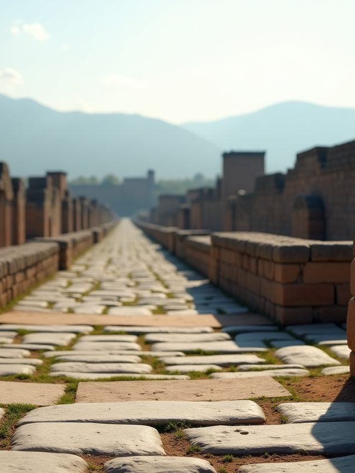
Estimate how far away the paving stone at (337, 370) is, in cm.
515.2
